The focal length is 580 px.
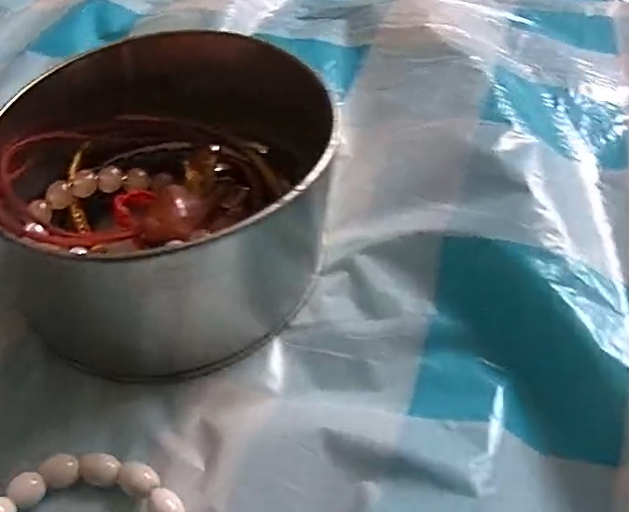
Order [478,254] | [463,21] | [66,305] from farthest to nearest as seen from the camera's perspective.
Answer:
[463,21] → [478,254] → [66,305]

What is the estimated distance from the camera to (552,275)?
14.0 centimetres

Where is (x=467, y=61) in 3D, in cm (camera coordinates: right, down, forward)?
(5.7, -8.0, 21.7)

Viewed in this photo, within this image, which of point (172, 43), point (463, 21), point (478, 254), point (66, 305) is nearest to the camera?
point (66, 305)

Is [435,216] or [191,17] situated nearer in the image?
[435,216]

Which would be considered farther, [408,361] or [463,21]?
[463,21]

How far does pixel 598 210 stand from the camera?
0.159m

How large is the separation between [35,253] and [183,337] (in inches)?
1.63

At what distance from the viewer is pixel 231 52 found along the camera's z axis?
6.82 inches

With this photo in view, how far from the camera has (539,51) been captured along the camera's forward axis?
0.238m

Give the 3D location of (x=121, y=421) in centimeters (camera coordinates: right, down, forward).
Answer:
(-4.9, 3.8, 13.3)

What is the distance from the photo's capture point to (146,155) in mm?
179

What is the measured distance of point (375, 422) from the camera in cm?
12.9

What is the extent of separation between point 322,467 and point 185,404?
0.040 metres

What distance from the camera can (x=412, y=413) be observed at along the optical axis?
13.1 cm

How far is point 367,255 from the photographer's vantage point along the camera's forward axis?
16.5 cm

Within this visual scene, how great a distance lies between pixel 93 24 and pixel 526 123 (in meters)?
0.203

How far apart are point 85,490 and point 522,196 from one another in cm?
14.0

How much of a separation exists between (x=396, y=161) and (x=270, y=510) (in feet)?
0.389

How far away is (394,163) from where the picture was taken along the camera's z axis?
0.612 feet

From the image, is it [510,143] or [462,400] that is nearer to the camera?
[462,400]

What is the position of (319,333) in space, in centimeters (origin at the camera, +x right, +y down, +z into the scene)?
(0.1, 2.0, 15.3)
